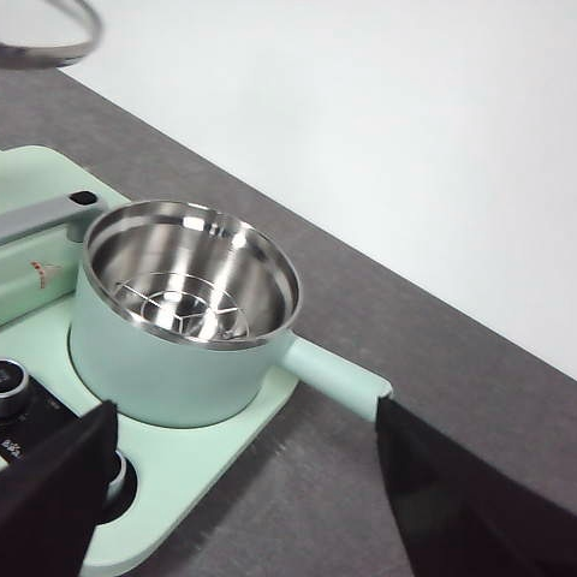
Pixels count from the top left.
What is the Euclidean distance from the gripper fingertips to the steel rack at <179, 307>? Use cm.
About 30.0 cm
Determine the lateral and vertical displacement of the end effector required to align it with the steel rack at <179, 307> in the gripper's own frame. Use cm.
Left 5.2 cm, down 9.4 cm
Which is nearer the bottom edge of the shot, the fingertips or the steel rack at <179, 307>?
The fingertips
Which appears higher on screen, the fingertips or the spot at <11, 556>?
The fingertips
